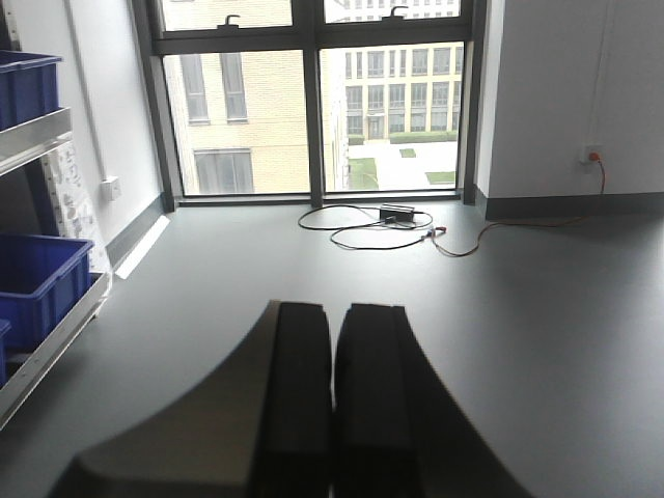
Comparing how far the point at column 196, row 273 and the point at column 446, row 283 are from the camera, the farther is the point at column 196, row 273.
With the point at column 643, row 250 set to zero depth, the point at column 346, row 108 sits at 0.65 meters.
From the lens, the point at column 227, row 400 is about 0.08 meters away.
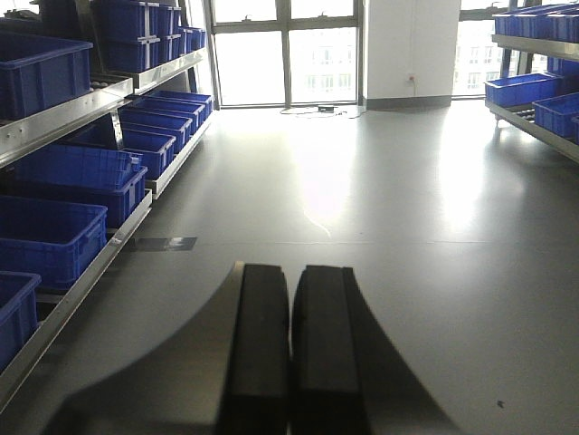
Comparing how far the point at column 79, row 395 and the point at column 90, row 248 are from the camera, the farther is the point at column 90, row 248.
From the lens, the point at column 500, row 367 is about 1.28 meters away.
